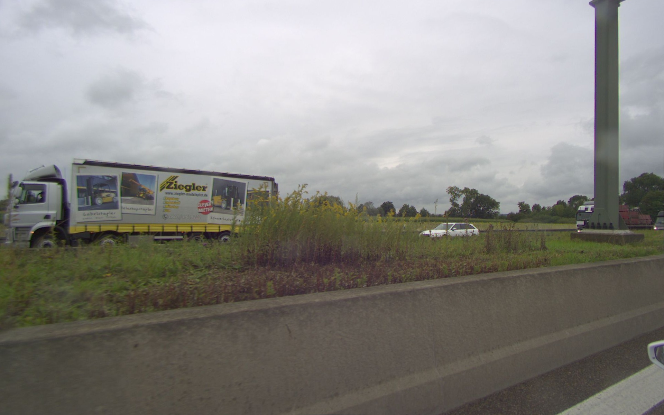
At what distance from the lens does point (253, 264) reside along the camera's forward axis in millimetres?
3674

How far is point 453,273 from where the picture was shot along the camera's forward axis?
11.1 feet

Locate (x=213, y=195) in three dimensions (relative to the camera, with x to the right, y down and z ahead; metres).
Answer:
(-6.14, -0.71, 17.26)

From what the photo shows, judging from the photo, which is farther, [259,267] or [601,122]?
[601,122]

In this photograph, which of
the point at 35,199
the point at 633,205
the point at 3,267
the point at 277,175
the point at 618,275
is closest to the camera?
the point at 3,267

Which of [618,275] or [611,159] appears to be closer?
[618,275]

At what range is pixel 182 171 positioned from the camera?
1653 cm

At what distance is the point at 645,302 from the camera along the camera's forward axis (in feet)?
15.6

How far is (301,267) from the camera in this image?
343cm

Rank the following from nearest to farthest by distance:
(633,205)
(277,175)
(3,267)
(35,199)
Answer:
1. (3,267)
2. (35,199)
3. (277,175)
4. (633,205)

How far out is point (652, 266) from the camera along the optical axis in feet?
16.5

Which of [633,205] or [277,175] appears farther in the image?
[633,205]

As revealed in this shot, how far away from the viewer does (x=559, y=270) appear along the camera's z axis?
3.72 m

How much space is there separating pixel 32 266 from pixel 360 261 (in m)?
3.14

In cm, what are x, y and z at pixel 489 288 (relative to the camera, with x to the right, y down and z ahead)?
(141, 68, 311)

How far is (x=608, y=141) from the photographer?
880cm

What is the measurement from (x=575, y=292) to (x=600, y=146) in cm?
679

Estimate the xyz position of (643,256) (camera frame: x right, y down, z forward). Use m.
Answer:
(4.47, 0.64, 4.93)

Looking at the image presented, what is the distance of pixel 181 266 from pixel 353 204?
267 centimetres

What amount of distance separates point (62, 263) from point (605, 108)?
11.5 metres

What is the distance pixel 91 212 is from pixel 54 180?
2558mm

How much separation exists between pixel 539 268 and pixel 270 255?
2912 mm

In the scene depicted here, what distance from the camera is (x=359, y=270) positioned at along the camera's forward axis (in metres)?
3.56
